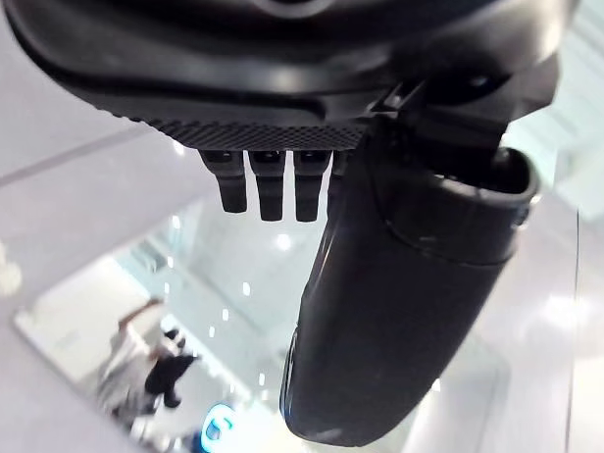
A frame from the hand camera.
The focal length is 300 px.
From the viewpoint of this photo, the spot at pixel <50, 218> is 48.4 cm away.
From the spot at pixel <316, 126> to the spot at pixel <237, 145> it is 2.8 cm.
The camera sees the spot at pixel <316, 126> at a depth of 6.6 cm.
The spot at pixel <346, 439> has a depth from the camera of 8.9 cm.
